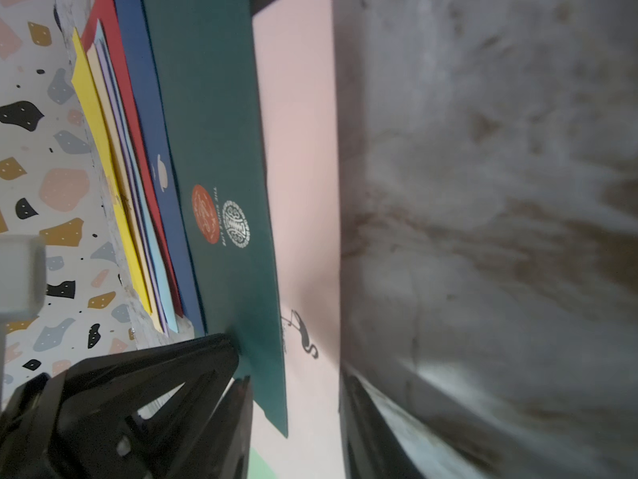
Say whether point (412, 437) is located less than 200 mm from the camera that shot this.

yes

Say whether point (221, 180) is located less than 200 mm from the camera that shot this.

yes

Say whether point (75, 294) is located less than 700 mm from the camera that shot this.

yes

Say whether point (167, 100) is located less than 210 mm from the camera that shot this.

yes

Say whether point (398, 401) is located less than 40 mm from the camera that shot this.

no

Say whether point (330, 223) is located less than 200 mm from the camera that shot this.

yes

